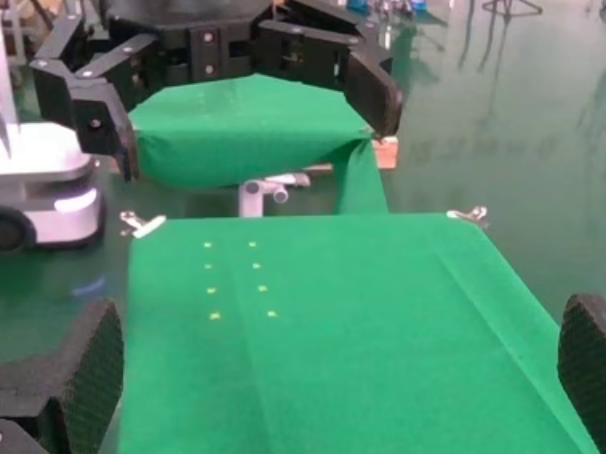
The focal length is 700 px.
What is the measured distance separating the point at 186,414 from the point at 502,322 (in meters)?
0.397

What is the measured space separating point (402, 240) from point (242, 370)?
34.9 cm

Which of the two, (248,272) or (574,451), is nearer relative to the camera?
(574,451)

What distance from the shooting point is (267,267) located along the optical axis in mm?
954

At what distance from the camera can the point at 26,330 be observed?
1.543m

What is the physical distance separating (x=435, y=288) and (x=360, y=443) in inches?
11.49

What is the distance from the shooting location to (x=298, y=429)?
0.695 metres

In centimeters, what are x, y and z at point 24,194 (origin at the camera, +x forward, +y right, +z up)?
(178.4, -71.0, 8.1)

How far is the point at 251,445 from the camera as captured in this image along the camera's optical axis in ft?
2.225

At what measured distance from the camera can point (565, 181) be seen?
230.8 centimetres

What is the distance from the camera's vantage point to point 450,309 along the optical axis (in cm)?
86.9

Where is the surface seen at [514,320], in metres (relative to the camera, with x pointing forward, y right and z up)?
(0.850, 0.259, -0.116)

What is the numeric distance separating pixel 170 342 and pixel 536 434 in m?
0.417

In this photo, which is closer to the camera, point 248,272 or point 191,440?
point 191,440

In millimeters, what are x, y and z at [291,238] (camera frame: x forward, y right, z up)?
(1022, -16, -19)

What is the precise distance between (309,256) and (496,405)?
35.3cm

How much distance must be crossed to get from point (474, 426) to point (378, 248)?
348 mm

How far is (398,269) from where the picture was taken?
0.946 m

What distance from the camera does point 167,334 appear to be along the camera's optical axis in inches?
32.69

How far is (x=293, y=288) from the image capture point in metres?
0.913
